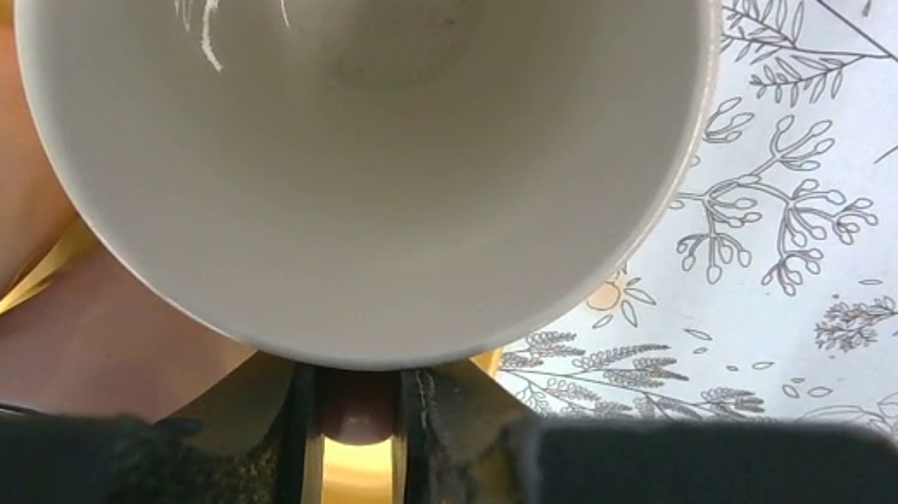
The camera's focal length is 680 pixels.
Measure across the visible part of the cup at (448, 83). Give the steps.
Real size: about 8.2 cm
Endpoints: (25, 83), (710, 83)
Apparent size = 710 - 25 = 685 px
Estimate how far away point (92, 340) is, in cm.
15.3
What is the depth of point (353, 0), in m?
0.145
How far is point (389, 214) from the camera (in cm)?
10.6
